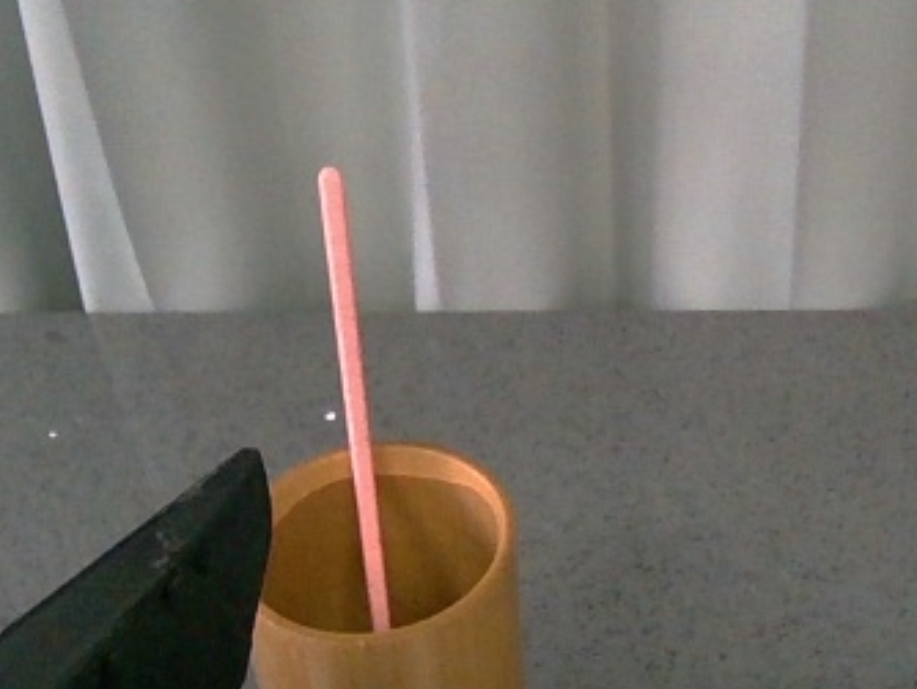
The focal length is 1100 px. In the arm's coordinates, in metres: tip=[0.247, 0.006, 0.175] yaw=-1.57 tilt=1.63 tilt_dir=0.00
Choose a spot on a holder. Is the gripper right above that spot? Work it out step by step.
Holder: pixel (388, 665)
Spot straight below the gripper: below the picture
Error right in the picture: about -0.071 m
Error up in the picture: about 0.129 m
Picture right, in the arm's axes = (cos(yaw), sin(yaw)) = (cos(-1.57), sin(-1.57)) = (0.001, -1.000)
Picture up, in the arm's axes = (-sin(yaw), cos(yaw)) = (1.000, 0.001)
Move = error right * picture right + error up * picture up = -0.071 * (0.001, -1.000) + 0.129 * (1.000, 0.001) = (0.129, 0.071) m
Target = tip + move = (0.247, 0.006) + (0.129, 0.071) = (0.376, 0.077) m
Length of the move = sqrt(0.129^2 + 0.071^2) = 0.147 m
Lined up (within 0.02 m)? 0.147 >= 0.02, so no
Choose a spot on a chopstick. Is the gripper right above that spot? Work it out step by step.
Chopstick: pixel (350, 388)
Spot straight below the gripper: below the picture
Error right in the picture: about -0.092 m
Error up in the picture: about 0.205 m
Picture right, in the arm's axes = (cos(yaw), sin(yaw)) = (cos(-1.57), sin(-1.57)) = (0.001, -1.000)
Picture up, in the arm's axes = (-sin(yaw), cos(yaw)) = (1.000, 0.001)
Move = error right * picture right + error up * picture up = -0.092 * (0.001, -1.000) + 0.205 * (1.000, 0.001) = (0.205, 0.092) m
Target = tip + move = (0.247, 0.006) + (0.205, 0.092) = (0.452, 0.098) m
Length of the move = sqrt(0.205^2 + 0.092^2) = 0.225 m
Lined up (within 0.02 m)? 0.225 >= 0.02, so no
